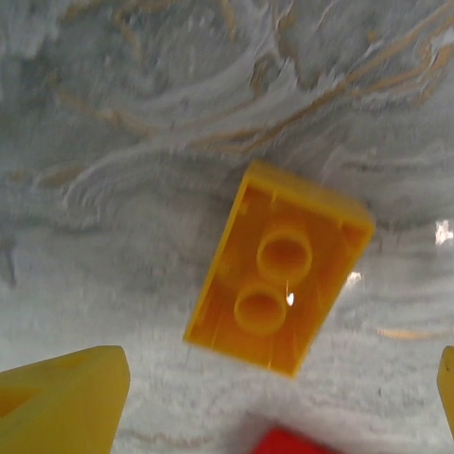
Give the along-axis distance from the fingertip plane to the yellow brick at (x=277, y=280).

0.3 inches

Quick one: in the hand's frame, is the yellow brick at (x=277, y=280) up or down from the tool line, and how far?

up by 0.8 inches

